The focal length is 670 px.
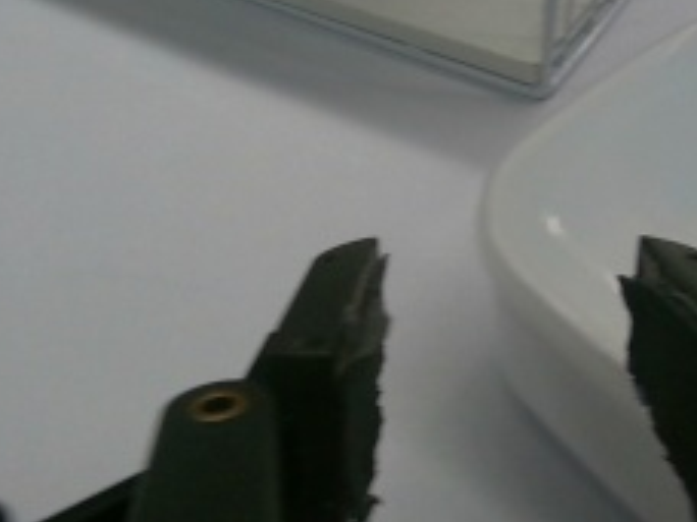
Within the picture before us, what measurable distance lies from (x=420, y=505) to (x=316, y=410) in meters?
0.109

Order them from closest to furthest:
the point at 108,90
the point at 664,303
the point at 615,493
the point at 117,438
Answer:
the point at 664,303
the point at 615,493
the point at 117,438
the point at 108,90

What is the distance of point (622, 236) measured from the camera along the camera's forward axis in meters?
0.202

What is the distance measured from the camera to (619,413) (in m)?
0.167

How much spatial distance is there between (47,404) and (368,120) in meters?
0.144

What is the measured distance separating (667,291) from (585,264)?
120 millimetres

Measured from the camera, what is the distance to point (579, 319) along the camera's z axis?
0.188m

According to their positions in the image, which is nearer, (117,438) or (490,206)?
(117,438)

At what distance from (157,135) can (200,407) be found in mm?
222

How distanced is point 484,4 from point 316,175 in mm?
101

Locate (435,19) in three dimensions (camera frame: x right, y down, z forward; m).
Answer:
(0.035, -0.097, 0.264)

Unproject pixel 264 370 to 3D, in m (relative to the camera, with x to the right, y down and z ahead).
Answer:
(-0.009, 0.012, 0.075)

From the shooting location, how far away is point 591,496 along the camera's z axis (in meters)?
0.162

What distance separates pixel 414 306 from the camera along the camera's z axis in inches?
8.09

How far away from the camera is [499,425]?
0.584ft

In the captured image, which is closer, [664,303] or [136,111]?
[664,303]

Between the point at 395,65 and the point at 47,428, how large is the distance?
18.0 cm

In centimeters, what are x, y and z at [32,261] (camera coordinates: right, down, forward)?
(-10.7, 0.0, 24.6)

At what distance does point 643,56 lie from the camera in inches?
9.81

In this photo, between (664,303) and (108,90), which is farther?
(108,90)

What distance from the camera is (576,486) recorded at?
6.47 inches

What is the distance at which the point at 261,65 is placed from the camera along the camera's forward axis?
0.957 ft

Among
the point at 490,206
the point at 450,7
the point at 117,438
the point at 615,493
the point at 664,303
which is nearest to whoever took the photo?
the point at 664,303
